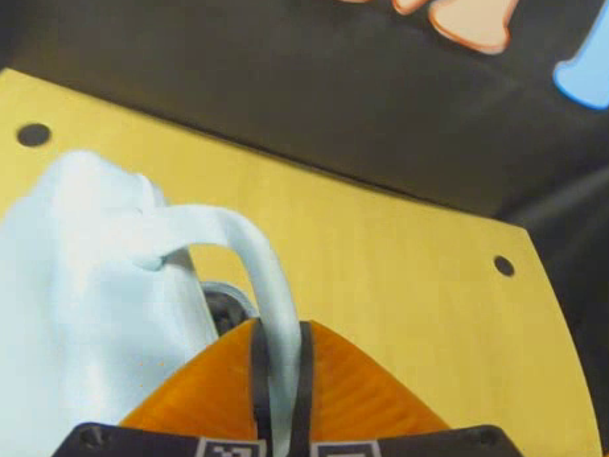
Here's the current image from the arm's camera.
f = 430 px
### I need to know if the spot at (289, 151) is closer than 160 cm to the camera.
Yep.

### I need to know if the spot at (550, 31) is closer than 80 cm to the camera.
Yep.

### I need to know if the spot at (440, 68) is closer than 100 cm to the camera.
Yep.

### I need to know if the spot at (589, 281) is closer than 200 cm to the camera.
Yep.

### I need to know if the spot at (390, 238) is closer than 130 cm to the camera.
Yep.

